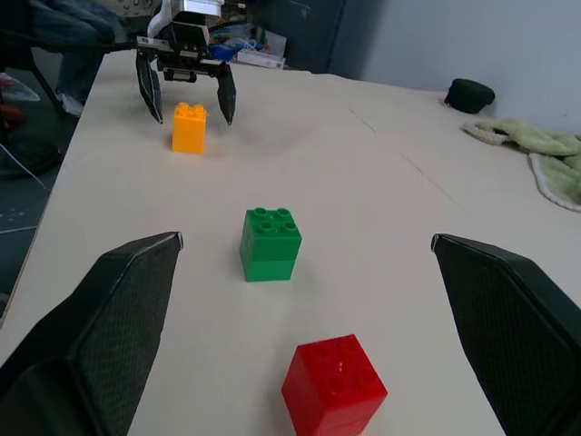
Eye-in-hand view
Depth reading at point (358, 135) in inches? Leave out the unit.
20.3
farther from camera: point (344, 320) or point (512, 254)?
point (344, 320)
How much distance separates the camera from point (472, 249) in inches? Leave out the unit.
3.3
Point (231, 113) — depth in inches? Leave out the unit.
15.8
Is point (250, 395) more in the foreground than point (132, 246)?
no
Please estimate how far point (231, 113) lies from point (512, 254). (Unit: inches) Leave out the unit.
14.3
